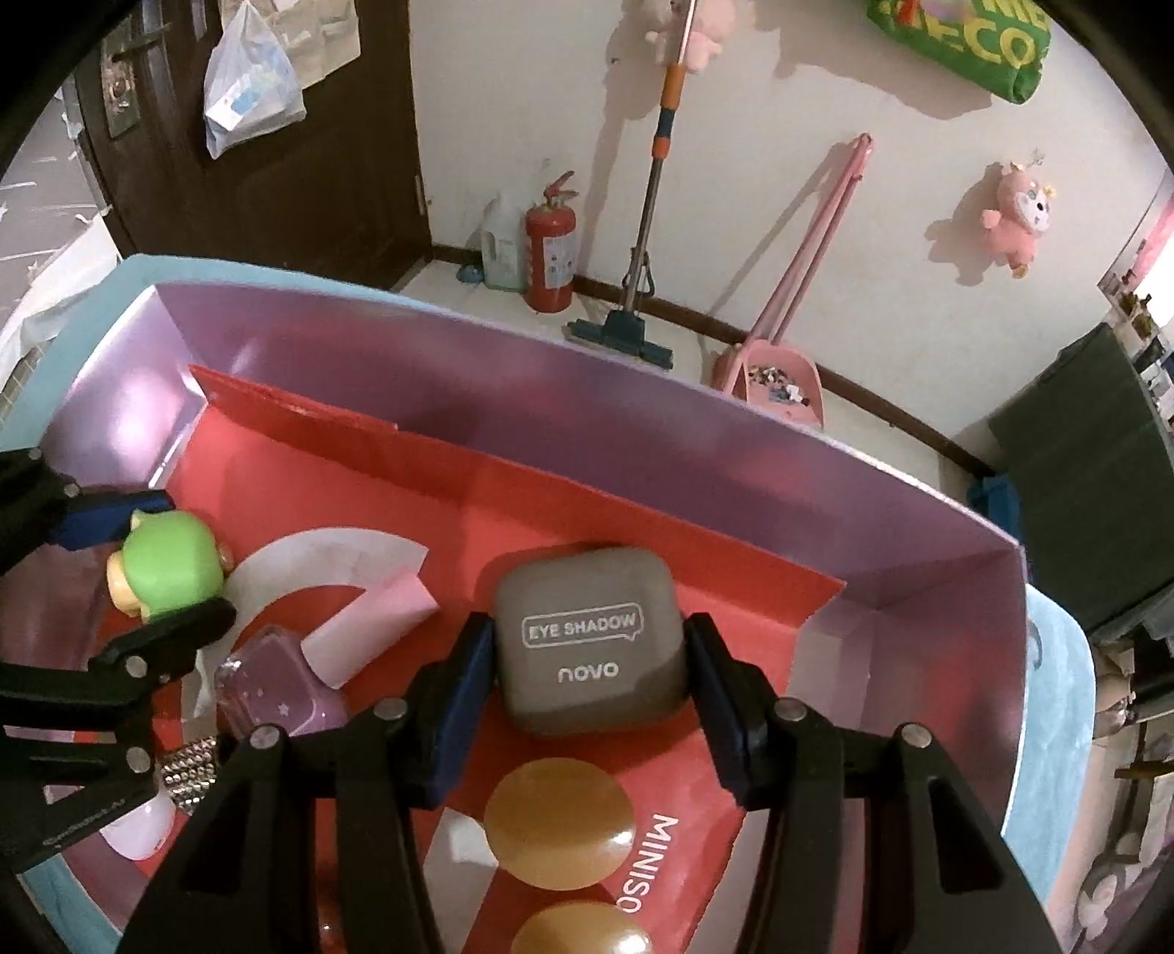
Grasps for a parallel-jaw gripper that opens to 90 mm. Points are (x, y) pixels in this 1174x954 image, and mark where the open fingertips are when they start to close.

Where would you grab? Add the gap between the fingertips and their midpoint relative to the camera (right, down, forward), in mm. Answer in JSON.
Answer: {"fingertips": [[451, 805], [666, 817]], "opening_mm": 59, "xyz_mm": [-8, 83, 101]}

